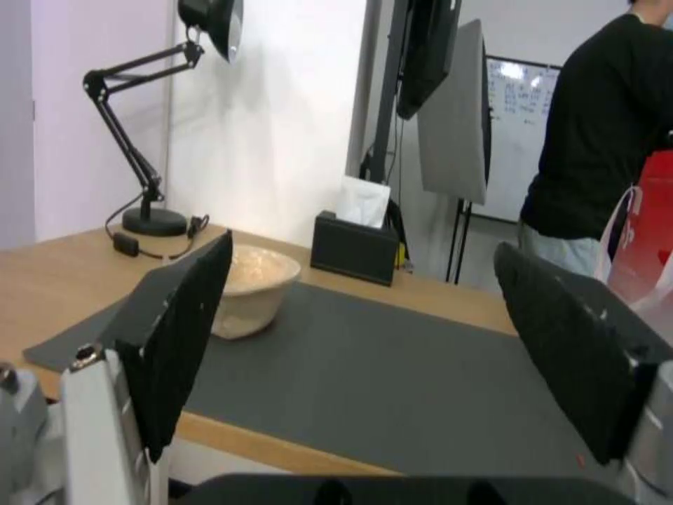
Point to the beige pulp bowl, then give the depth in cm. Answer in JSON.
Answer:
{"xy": [252, 287], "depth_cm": 43.4}

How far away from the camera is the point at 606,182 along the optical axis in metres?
1.185

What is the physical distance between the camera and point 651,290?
395 millimetres

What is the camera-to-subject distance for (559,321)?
9.6 cm

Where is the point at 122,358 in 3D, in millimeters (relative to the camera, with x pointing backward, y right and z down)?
(-78, -49, 18)

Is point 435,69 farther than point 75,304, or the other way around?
point 435,69

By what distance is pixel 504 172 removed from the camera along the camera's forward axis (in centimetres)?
270.8

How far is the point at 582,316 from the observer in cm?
8.8

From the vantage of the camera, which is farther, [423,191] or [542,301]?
[423,191]

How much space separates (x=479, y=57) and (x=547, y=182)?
615mm

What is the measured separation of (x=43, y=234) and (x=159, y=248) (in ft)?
2.015

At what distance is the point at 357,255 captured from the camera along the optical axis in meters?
0.811

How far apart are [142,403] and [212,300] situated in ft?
0.122

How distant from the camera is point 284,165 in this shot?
3.189ft

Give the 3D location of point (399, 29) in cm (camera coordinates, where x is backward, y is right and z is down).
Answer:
(-99.5, 19.4, -49.8)

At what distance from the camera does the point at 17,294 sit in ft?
1.557

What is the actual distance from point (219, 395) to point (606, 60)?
1.460 meters

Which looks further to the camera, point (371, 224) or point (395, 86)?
point (395, 86)
